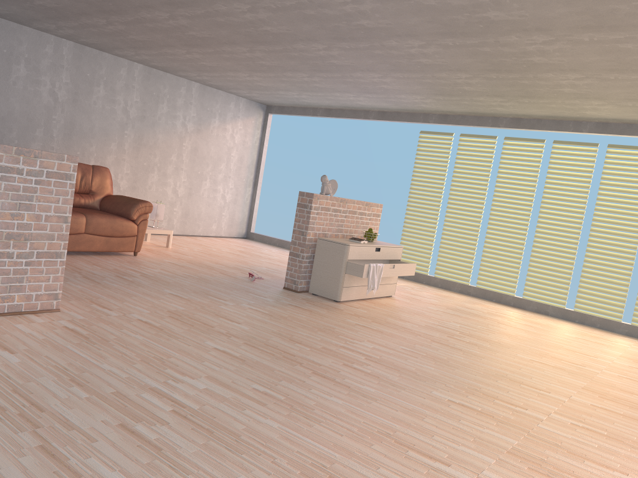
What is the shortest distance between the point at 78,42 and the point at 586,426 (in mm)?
7066

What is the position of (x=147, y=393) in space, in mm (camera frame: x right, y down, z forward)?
(-823, 743, 2650)

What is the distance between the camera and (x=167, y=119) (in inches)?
333

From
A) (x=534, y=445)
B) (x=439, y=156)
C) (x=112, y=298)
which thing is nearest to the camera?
(x=534, y=445)

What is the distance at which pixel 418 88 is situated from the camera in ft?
21.3

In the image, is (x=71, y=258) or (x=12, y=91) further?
(x=12, y=91)

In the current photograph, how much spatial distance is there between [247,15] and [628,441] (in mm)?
4179

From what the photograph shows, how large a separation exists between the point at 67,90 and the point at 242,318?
15.3 feet

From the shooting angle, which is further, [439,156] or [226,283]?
[439,156]

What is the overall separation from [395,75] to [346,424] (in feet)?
14.3

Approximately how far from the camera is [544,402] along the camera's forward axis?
138 inches

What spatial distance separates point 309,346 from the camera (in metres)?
3.88

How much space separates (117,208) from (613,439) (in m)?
5.40

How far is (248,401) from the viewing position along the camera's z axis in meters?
2.75

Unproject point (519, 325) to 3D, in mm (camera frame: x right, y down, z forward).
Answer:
(2178, 945, 6009)

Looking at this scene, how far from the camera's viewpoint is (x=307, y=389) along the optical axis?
3.05 meters

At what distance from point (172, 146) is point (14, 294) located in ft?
17.9

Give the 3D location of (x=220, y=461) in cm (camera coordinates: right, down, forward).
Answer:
(-38, 86, 213)

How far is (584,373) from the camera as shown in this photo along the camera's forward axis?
4.40 meters

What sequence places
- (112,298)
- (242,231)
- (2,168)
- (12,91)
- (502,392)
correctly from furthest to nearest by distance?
(242,231), (12,91), (112,298), (502,392), (2,168)

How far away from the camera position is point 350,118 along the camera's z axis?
8.97 m

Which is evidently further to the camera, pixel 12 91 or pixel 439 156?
pixel 439 156

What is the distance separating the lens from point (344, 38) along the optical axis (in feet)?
16.2
